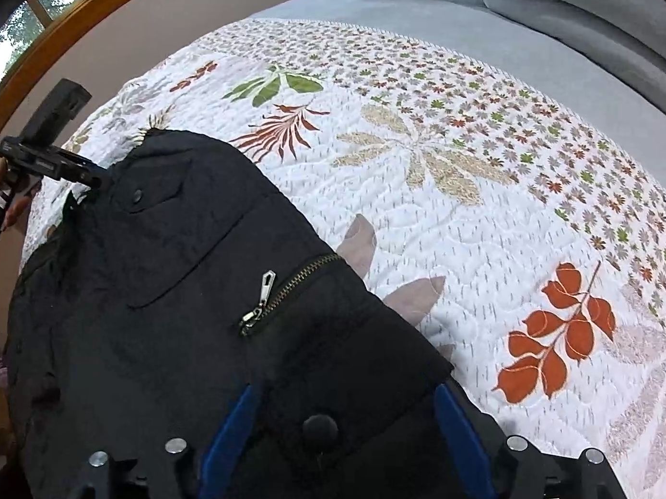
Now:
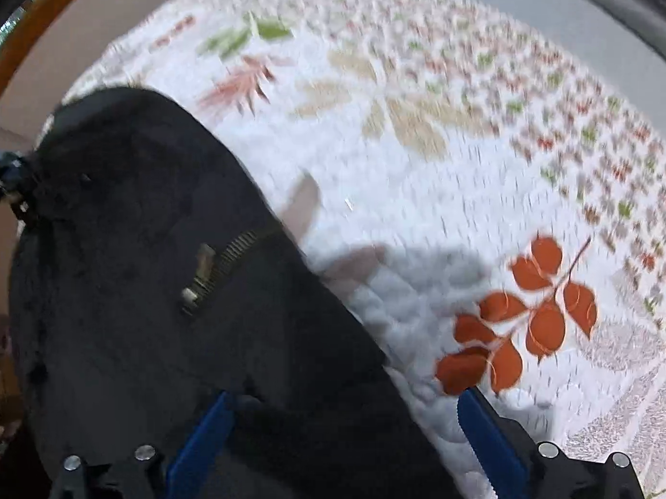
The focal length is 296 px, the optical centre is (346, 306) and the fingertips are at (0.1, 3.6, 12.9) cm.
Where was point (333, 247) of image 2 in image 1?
[393, 281]
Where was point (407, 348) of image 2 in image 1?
[471, 365]
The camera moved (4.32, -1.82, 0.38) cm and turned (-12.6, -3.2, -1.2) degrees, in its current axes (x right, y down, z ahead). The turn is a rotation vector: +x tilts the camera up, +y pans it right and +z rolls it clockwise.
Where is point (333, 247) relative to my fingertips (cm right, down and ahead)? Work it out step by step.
Same point in image 1: (393, 281)
Lens distortion: small
Corrected for the turn = (393, 281) rotated by (12.6, 3.2, 1.2) degrees = (414, 214)
Disparity in x = 414 − 333 = 81 px
Pixels from centre = 414 − 346 = 68 px
Depth = (focal length × move right − pixels from centre × move ahead) ÷ disparity = (296 × 4.32 − 68 × 0.38) ÷ 81 = (1278.72 − 25.84) ÷ 81 = 1252.88 ÷ 81 = 15.5 cm
Right of the camera = (x − centre x) × depth ÷ focal length = (333 − 346) × 15.5 ÷ 296 = -0.7 cm
Down from the camera = (y − centre y) × depth ÷ focal length = (247 − 306) × 15.5 ÷ 296 = -3.1 cm
From the fingertips = (right, down, depth) − fingertips = (-0.7, -3.1, 15.5) − (0.1, 3.6, 12.9) = (-0.8, -6.7, 2.6) cm
Would closing now pinch that exact spot? no
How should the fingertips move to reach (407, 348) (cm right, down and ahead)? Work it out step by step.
Same point in image 1: (471, 365)
Lens distortion: too large to triangulate
Depth by eye ≈ 13.5 cm
Right of the camera = (x − centre x) × depth ÷ focal length = (407 − 346) × 13.5 ÷ 296 = 2.8 cm
Down from the camera = (y − centre y) × depth ÷ focal length = (348 − 306) × 13.5 ÷ 296 = 1.9 cm
From the fingertips = (right, down, depth) − fingertips = (2.8, 1.9, 13.5) − (0.1, 3.6, 12.9) = (2.7, -1.7, 0.6) cm
Would closing now pinch that exact spot? maybe
